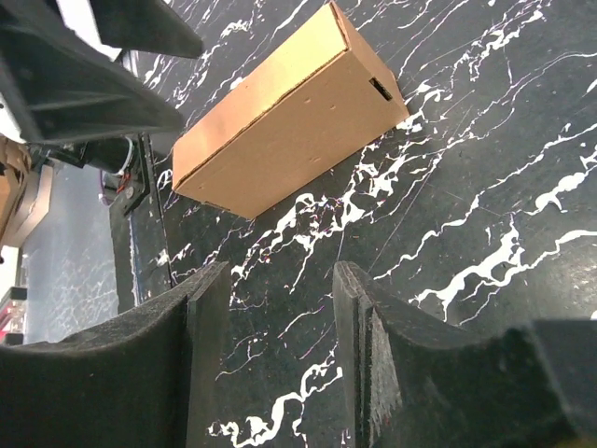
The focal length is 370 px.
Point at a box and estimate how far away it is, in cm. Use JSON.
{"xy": [322, 97], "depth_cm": 24.4}
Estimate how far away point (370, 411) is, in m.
0.09
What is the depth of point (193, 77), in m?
0.54
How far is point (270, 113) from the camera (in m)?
0.25
